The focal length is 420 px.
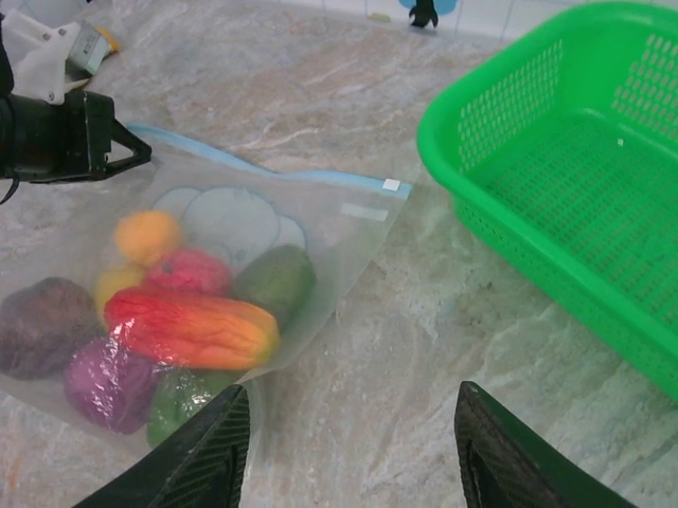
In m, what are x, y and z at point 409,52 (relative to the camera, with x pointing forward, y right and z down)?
(0.512, 0.083, -0.252)

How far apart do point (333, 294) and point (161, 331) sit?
142 millimetres

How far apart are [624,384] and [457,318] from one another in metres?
0.127

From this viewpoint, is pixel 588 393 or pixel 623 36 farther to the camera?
pixel 623 36

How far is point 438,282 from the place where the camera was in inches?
14.02

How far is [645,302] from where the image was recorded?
0.322m

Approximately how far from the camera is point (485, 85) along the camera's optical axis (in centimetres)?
33.9

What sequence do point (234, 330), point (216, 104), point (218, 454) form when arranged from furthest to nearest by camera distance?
point (216, 104) → point (234, 330) → point (218, 454)

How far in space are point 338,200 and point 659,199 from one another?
291 mm

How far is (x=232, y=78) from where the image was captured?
1.722 ft

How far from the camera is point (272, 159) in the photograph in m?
0.449

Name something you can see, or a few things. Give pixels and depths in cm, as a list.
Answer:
- thin pale-blue zipper strip [265, 169]: 44.2 cm

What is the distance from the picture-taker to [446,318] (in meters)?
0.340

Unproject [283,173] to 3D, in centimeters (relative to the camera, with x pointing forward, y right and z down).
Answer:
(43.7, -6.3, -8.6)

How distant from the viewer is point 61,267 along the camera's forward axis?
0.410 metres

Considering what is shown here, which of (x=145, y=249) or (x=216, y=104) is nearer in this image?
(x=145, y=249)

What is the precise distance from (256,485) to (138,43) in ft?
1.976

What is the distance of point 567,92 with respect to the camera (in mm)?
412
